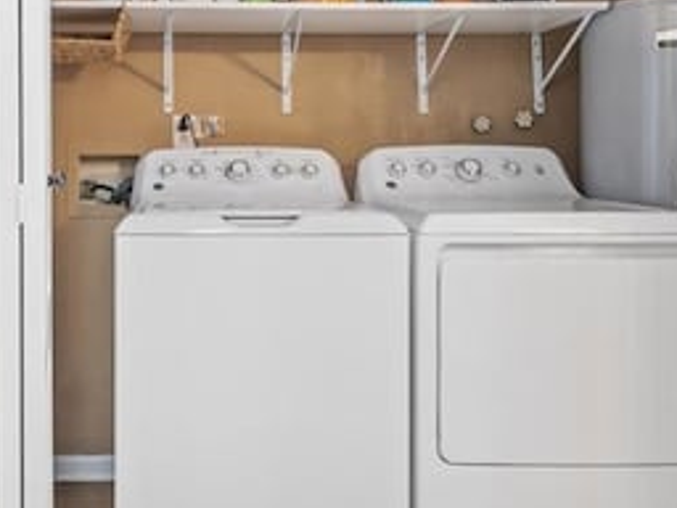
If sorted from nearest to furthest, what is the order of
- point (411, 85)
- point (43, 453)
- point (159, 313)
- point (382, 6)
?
point (43, 453), point (159, 313), point (382, 6), point (411, 85)

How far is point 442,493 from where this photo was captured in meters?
2.08

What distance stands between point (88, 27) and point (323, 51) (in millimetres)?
743

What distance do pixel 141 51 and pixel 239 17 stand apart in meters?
0.41

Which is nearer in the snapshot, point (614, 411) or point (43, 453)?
point (43, 453)

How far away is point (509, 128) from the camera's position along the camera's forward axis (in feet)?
9.82

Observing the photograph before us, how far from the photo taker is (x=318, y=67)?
9.46 ft

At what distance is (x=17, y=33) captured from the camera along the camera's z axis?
1.17 meters

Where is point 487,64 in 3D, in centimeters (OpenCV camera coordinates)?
(45, -59, 298)

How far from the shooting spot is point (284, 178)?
262cm

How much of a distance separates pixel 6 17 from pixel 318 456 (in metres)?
1.16

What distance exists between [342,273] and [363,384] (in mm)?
234

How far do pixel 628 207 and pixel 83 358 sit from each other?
1624 mm

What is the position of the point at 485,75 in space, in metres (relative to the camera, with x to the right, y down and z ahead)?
(0.44, -0.56, 2.98)

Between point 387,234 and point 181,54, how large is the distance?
1.15 metres

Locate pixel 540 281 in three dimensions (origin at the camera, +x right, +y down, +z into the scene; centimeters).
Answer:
(41, 5, 207)

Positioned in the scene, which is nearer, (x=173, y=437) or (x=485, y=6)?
(x=173, y=437)

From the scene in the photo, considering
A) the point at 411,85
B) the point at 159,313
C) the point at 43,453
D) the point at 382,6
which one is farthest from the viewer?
the point at 411,85

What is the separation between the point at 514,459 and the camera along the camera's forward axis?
6.87 ft

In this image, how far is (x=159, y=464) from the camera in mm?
1937

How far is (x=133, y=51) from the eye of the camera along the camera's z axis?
2783mm

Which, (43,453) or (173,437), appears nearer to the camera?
(43,453)

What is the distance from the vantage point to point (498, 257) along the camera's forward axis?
81.1 inches
